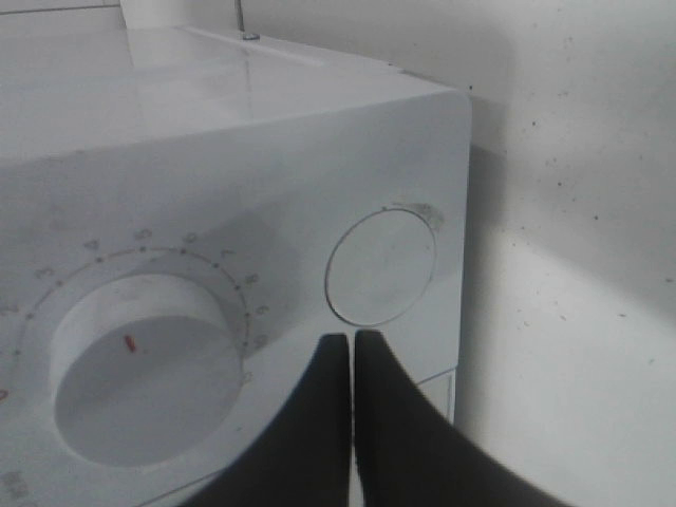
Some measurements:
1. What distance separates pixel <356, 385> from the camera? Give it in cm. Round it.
10 cm.
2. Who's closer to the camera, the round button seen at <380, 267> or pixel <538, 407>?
The round button seen at <380, 267>.
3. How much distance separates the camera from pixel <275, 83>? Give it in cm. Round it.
15 cm.
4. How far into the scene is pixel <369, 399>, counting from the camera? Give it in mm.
90 mm.
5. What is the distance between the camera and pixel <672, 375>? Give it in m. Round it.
0.12 m.
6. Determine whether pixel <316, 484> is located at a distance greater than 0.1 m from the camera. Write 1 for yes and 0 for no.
0
